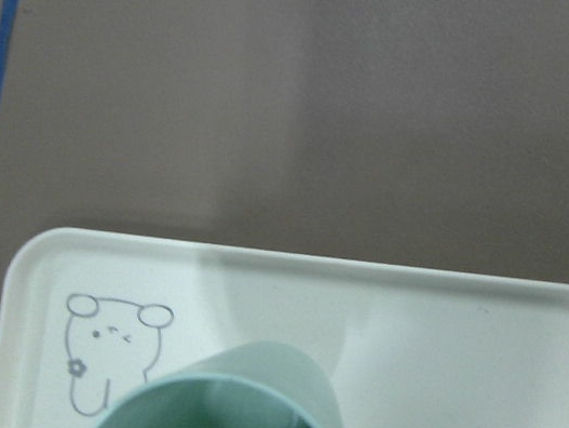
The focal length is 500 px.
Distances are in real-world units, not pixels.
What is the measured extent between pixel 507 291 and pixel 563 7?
143mm

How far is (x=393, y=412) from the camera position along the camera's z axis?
244 mm

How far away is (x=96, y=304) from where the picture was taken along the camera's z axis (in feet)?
0.895

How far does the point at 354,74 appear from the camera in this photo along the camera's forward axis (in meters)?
0.256

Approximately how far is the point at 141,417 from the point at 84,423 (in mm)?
111

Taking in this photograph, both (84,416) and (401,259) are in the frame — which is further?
(84,416)

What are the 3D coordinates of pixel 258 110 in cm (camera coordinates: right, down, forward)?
(-1.4, -5.5, 26.4)

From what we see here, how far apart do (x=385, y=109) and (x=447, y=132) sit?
3.3 cm

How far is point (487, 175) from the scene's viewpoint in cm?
24.3

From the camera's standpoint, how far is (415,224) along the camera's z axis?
0.816ft

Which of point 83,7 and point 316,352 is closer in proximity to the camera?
point 316,352

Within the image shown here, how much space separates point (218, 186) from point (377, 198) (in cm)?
8.4

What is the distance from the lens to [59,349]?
10.83 inches

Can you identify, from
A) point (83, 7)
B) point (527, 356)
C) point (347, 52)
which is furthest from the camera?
point (83, 7)

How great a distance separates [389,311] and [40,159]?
20.9 cm

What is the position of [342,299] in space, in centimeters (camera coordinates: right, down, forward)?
(2.9, 4.3, 25.0)

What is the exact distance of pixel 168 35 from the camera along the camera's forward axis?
0.274m

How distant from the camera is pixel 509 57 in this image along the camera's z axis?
0.795 ft

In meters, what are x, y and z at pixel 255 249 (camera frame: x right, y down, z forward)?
(-0.015, 0.018, 0.251)

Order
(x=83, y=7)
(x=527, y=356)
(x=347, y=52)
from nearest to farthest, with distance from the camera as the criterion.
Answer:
(x=527, y=356) → (x=347, y=52) → (x=83, y=7)

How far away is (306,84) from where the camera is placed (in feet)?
0.853

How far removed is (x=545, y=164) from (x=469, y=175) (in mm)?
37
